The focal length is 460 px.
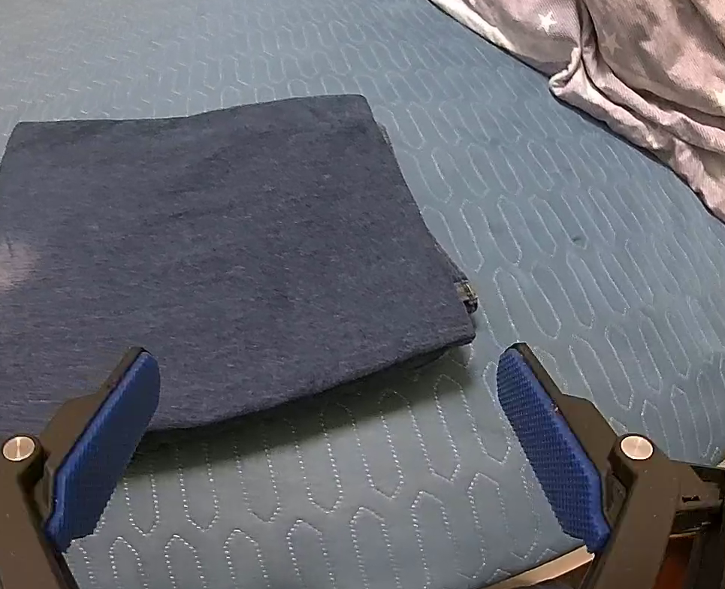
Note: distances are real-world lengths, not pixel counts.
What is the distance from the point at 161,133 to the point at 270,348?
23.1cm

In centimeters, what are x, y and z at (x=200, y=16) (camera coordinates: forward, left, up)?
(53.8, 22.7, 38.6)

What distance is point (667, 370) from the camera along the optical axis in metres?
0.30

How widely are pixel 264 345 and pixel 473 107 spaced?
33.9 centimetres

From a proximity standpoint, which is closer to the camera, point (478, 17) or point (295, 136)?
point (295, 136)

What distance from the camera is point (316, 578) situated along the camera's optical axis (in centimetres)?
21.8

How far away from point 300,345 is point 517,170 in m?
0.27

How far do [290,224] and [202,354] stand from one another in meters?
0.11

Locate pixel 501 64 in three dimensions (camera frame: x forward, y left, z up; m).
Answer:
(0.514, -0.181, 0.282)

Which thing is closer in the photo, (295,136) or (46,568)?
(46,568)

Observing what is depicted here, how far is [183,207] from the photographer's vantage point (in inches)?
12.90

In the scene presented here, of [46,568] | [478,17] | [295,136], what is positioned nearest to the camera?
[46,568]

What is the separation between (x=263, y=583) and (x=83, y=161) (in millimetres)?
360

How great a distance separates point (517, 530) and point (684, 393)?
17.4cm

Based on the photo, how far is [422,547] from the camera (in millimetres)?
232

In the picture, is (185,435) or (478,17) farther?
(478,17)

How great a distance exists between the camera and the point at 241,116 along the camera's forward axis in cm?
37.7

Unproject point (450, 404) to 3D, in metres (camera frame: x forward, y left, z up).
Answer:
(0.281, -0.055, -0.069)

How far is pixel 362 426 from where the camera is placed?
0.27m

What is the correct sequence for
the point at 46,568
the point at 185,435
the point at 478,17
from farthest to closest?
the point at 478,17 > the point at 185,435 > the point at 46,568

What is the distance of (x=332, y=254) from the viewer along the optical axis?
31.1 cm

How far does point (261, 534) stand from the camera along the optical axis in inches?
8.98

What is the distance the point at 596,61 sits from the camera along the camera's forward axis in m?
0.44
